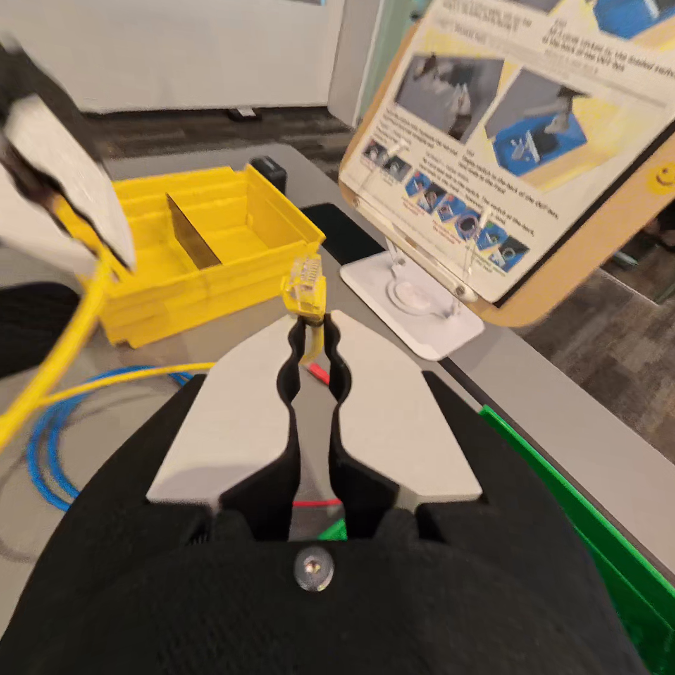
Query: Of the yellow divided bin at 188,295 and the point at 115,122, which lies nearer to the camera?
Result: yellow divided bin at 188,295
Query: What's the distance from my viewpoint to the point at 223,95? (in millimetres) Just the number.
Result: 2677
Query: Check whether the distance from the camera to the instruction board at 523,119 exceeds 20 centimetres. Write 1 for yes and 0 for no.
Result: 1
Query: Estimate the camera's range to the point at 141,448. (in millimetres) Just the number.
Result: 71
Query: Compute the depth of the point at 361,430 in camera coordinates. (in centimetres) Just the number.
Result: 7.9
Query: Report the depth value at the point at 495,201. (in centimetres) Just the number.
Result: 37.3
